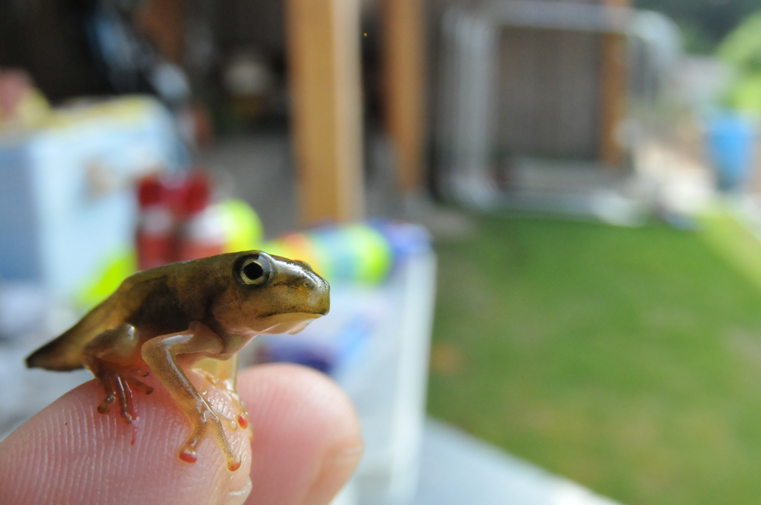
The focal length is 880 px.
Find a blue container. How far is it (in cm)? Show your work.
Pixel: (730, 149)
Opposite edges: (730, 114), (732, 190)
Apparent size = sqrt((732 - 730)^2 + (190 - 114)^2) = 76 px
Real size ≈ 40.0 cm
Depth = focal length * real size / apparent size = 880 * 40.0 / 76 = 463.2 cm
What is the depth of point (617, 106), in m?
4.952
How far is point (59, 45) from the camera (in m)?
2.977
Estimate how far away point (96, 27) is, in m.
2.892
